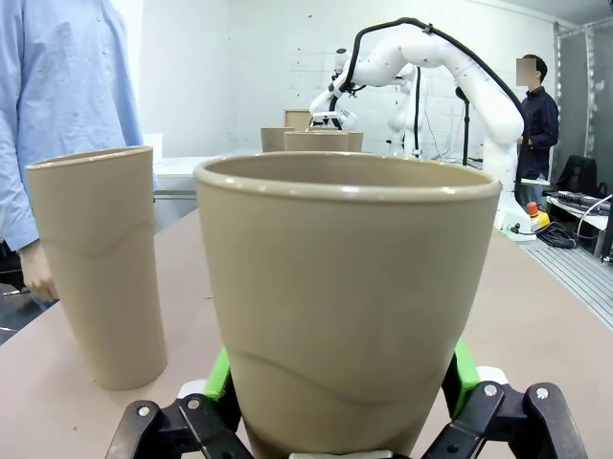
**Question:** Next: the point at (498,116) or the point at (570,353), which is closer to the camera?
A. the point at (498,116)
B. the point at (570,353)
**Answer:** B. the point at (570,353)

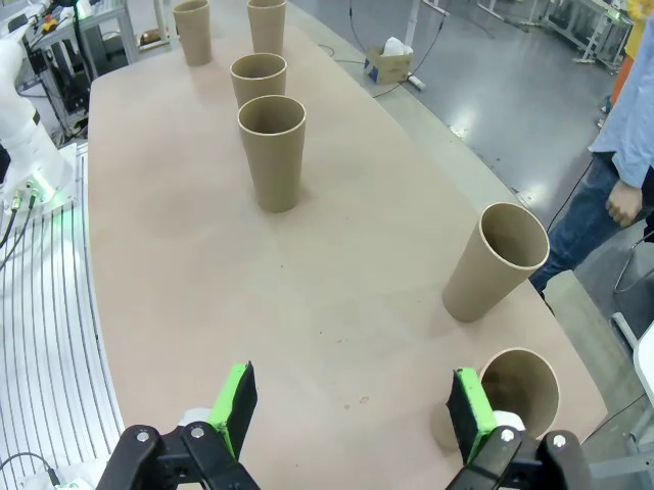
**Question:** Next: the point at (432,329) or the point at (62,281), which is closer to the camera?
A. the point at (432,329)
B. the point at (62,281)
**Answer:** A. the point at (432,329)

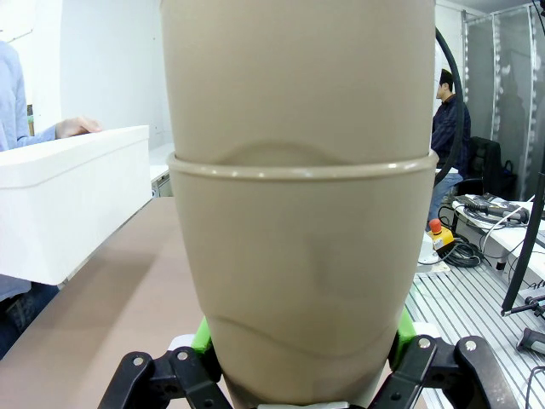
**Question:** Next: the point at (506,89) or the point at (43,326), which is closer to the camera?
A. the point at (506,89)
B. the point at (43,326)
**Answer:** B. the point at (43,326)

